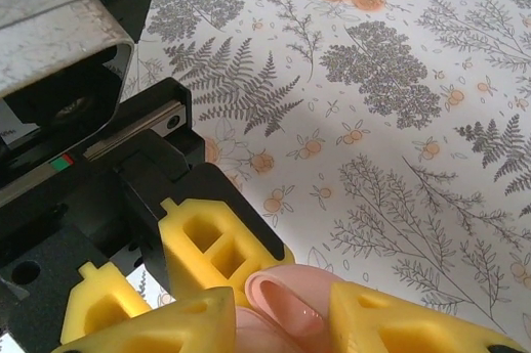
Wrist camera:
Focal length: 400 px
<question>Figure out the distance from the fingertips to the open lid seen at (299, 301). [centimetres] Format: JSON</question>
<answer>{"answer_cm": 0.6}</answer>
